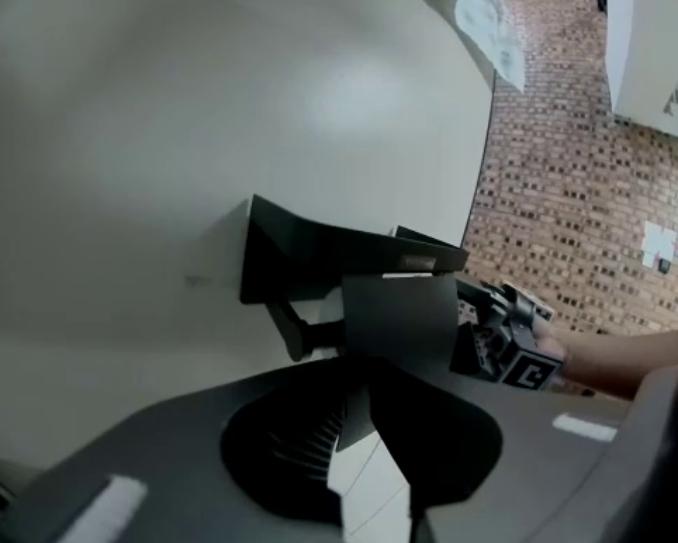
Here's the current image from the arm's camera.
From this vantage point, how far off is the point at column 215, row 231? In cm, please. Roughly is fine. I'd estimate 15 cm.
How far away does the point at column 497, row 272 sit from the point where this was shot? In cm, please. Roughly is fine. The camera is 166 cm from the point at column 497, row 272.
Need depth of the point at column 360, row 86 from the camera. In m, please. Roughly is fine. Maybe 0.17 m.
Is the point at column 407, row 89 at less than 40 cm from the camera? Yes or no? yes
